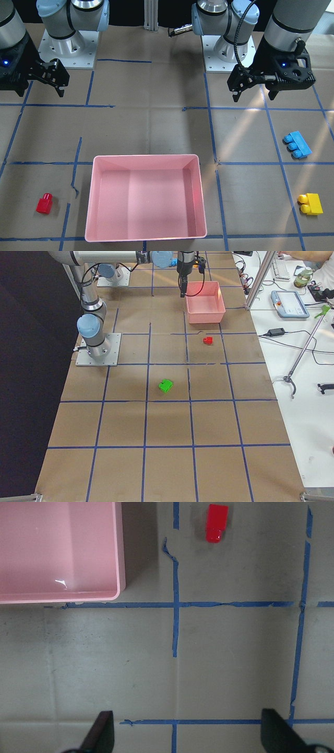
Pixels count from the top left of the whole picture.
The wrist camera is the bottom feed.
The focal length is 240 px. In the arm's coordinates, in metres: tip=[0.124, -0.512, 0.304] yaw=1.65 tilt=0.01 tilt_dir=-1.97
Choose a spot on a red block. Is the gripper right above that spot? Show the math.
Red block: pixel (216, 522)
Going straight down, the gripper lands at: (175, 640)
Error right in the image ≈ 0.070 m
Error up in the image ≈ 0.202 m
Image right, in the arm's axes = (cos(yaw), sin(yaw)) = (cos(1.65), sin(1.65)) = (-0.079, 0.997)
Image up, in the arm's axes = (-sin(yaw), cos(yaw)) = (-0.997, -0.079)
Move = error right × image right + error up × image up = 0.070 × (-0.079, 0.997) + 0.202 × (-0.997, -0.079) = (-0.207, 0.054) m
New position = tip + move = (0.124, -0.512) + (-0.207, 0.054) = (-0.083, -0.458) m
Length of the move = √((-0.207)² + 0.054²) = 0.214 m
Lined up (within 0.02 m)? 0.214 ≥ 0.02, so no
